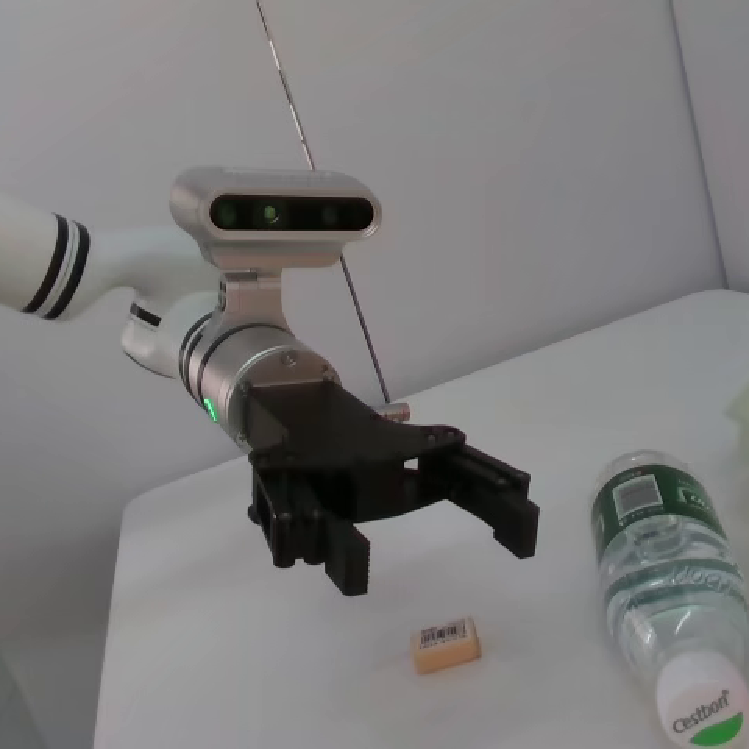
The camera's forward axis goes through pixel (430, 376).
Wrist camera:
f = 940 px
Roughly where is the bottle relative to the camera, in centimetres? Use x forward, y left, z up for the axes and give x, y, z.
(38.3, -9.6, -7.8)

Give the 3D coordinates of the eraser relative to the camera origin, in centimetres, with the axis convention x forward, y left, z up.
(45.2, -0.8, -12.7)

